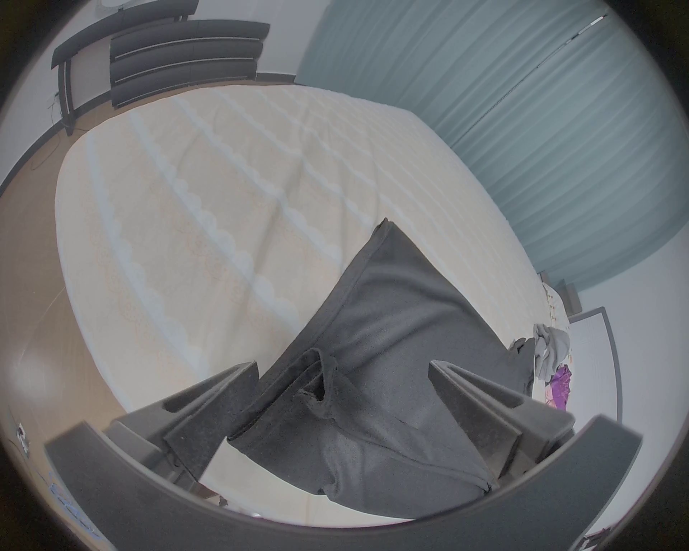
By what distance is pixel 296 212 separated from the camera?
19.1cm

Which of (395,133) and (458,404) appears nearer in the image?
(458,404)

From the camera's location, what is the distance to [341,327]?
163mm

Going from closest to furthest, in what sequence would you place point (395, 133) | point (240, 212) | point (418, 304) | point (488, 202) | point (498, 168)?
1. point (240, 212)
2. point (418, 304)
3. point (395, 133)
4. point (488, 202)
5. point (498, 168)

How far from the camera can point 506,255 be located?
1.811ft

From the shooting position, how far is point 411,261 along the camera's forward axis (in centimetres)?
23.3

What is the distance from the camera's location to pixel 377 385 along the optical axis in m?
0.155

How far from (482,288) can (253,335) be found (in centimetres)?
41.4

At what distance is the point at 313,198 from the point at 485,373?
0.367 m

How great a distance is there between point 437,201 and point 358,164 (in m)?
0.213

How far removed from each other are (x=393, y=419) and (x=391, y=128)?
687 mm

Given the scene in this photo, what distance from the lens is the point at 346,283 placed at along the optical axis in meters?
0.185

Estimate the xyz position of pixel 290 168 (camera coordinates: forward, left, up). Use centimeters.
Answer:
(21.1, 6.8, 13.7)

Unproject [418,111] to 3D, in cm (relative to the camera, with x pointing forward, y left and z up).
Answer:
(102.6, -54.2, 119.8)

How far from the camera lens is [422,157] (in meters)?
0.481

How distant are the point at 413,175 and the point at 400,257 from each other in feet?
0.869

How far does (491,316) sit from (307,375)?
1.228 ft

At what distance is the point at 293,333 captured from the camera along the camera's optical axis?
0.483 feet

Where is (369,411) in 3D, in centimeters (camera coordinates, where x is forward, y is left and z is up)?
(13.6, -2.2, -11.6)

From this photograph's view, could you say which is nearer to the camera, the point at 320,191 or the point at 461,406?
the point at 461,406

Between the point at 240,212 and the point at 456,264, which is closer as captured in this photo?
the point at 240,212

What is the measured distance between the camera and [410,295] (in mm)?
215

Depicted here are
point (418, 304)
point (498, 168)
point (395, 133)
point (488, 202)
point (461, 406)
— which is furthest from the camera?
point (498, 168)
